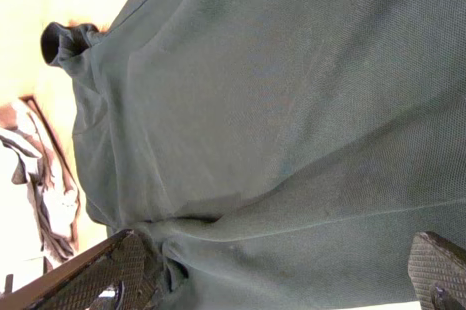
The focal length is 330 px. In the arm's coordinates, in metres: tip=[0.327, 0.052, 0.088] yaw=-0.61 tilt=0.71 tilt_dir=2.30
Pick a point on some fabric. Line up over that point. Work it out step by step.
Fabric: pixel (337, 103)
Spot straight below the gripper: (397, 158)
Error right in the picture ≈ -0.038 m
Error up in the picture ≈ 0.023 m
Picture right, in the arm's axes = (cos(yaw), sin(yaw)) = (cos(-0.61), sin(-0.61)) = (0.820, -0.573)
Picture up, in the arm's axes = (-sin(yaw), cos(yaw)) = (0.573, 0.820)
Move = error right × picture right + error up × picture up = -0.038 × (0.820, -0.573) + 0.023 × (0.573, 0.820) = (-0.018, 0.041) m
New position = tip + move = (0.327, 0.052) + (-0.018, 0.041) = (0.309, 0.093) m
Length of the move = √((-0.018)² + 0.041²) = 0.045 m
Lined up already (within 0.02 m)? 0.045 ≥ 0.02, so no
